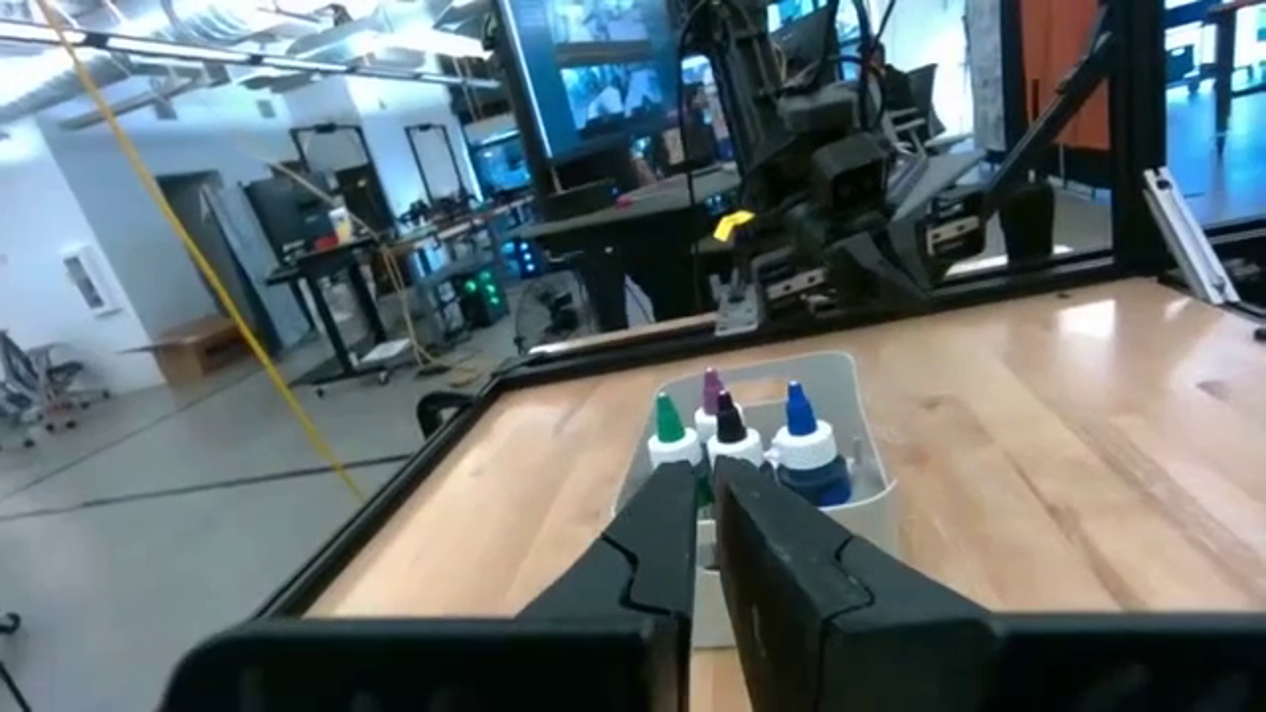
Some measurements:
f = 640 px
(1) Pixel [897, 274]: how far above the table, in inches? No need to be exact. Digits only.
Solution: 5
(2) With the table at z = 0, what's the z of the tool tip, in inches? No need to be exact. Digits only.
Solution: 8
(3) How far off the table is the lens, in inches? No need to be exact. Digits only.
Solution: 10
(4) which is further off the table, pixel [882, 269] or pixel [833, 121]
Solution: pixel [833, 121]
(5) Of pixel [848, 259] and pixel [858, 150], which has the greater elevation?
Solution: pixel [858, 150]
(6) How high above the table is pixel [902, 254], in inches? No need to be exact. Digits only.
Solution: 5
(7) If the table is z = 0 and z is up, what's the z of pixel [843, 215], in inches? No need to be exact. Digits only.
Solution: 6
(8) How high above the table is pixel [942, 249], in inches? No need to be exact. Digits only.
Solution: 5
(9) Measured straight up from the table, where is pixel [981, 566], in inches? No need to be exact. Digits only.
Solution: 0
